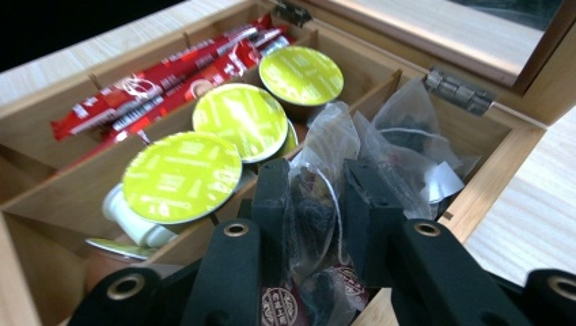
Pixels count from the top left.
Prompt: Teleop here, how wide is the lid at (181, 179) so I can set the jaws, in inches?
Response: Close to 2.0 inches.

